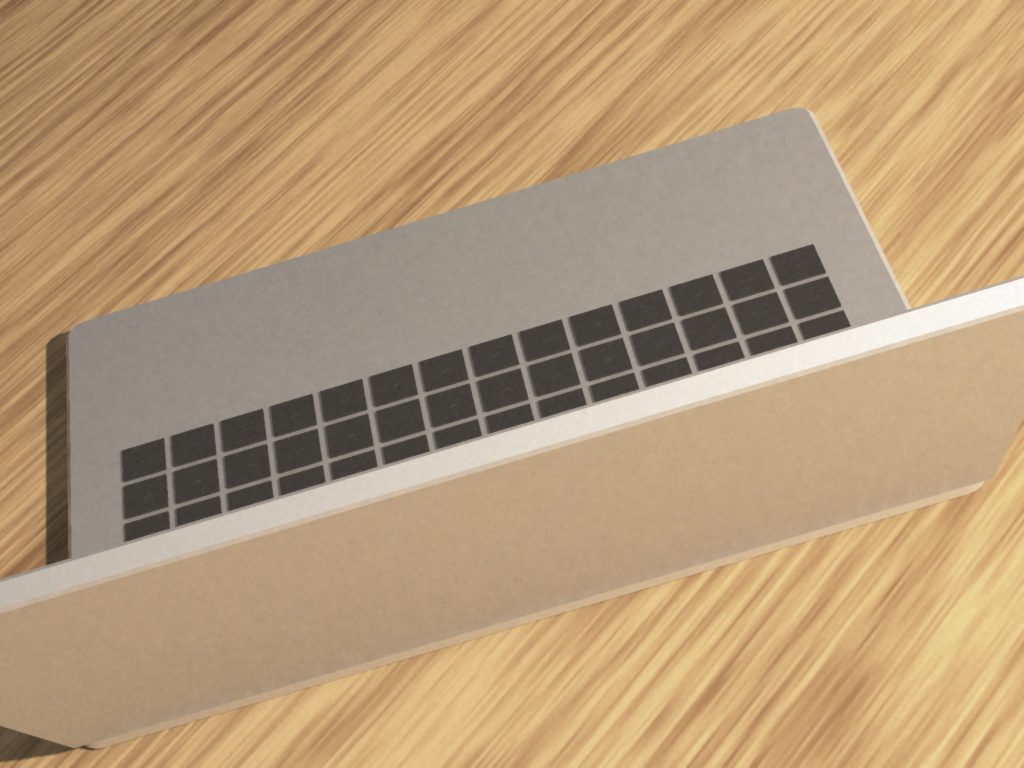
point 95,517 ↔ the laptop seen at 471,367 distance - 14.4 cm
point 41,736 → point 710,765 length - 20.5 cm
point 847,319 → point 262,451 length - 21.2 cm
closest to lens, the laptop seen at 471,367 or point 710,765 - point 710,765
point 262,451 camera range - 72.3 cm
point 41,736 or point 95,517 in front - point 41,736
distance from camera to point 748,237 - 74.4 cm
point 574,649 depth value - 64.2 cm
